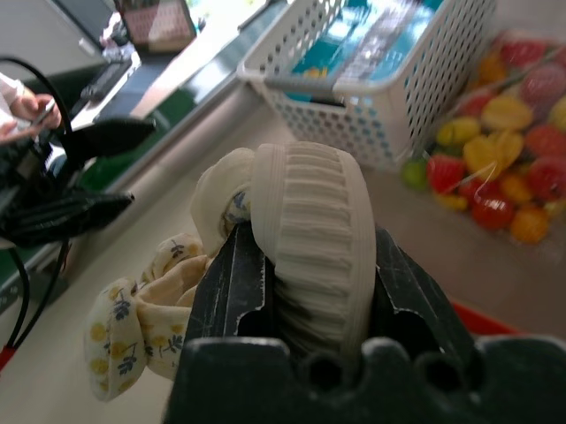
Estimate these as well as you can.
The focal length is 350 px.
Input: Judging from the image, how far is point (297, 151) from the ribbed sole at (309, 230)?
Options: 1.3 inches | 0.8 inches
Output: 0.8 inches
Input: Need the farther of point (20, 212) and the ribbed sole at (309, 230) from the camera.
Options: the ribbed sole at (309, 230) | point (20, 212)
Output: point (20, 212)
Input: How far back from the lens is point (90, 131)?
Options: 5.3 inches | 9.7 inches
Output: 9.7 inches
